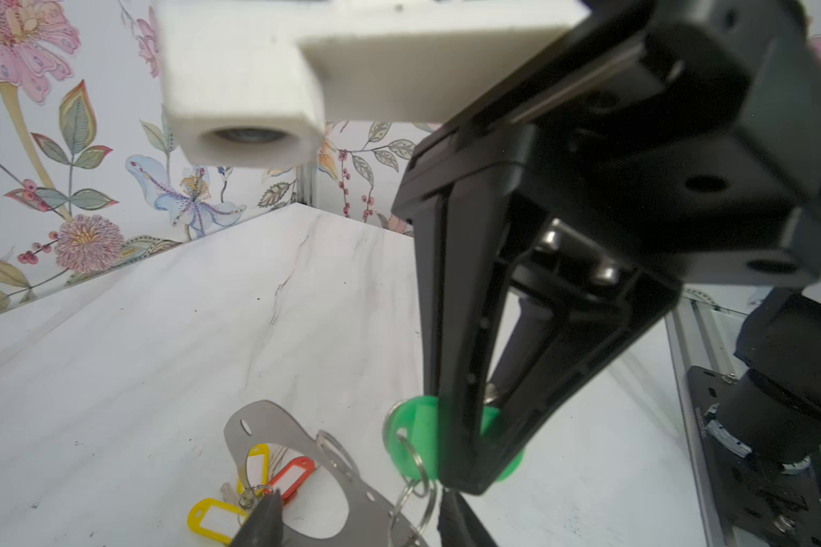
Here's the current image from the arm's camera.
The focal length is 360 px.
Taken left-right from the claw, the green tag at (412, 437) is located 1.5 centimeters to the right.
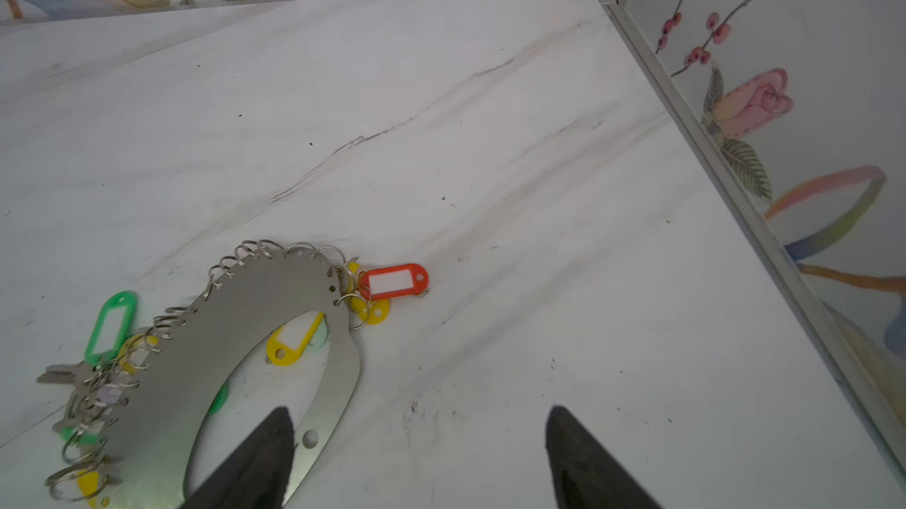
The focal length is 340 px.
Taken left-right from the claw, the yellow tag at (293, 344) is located 8.0 centimeters to the left.
